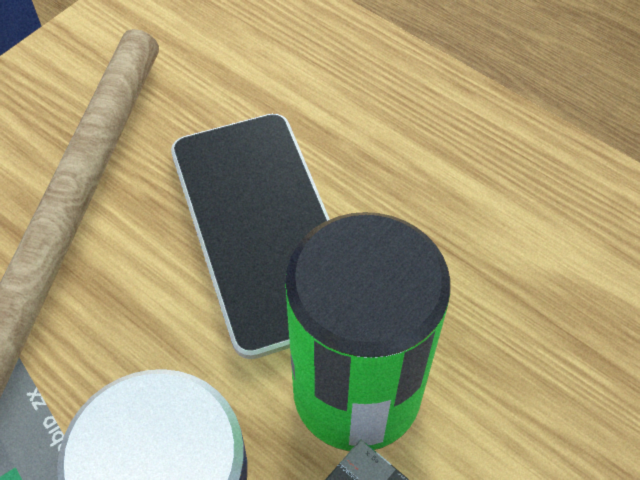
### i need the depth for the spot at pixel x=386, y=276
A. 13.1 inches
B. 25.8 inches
A. 13.1 inches

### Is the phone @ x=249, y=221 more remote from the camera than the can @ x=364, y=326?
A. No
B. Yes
B. Yes

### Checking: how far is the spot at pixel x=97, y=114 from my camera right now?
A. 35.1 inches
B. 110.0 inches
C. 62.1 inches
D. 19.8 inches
D. 19.8 inches

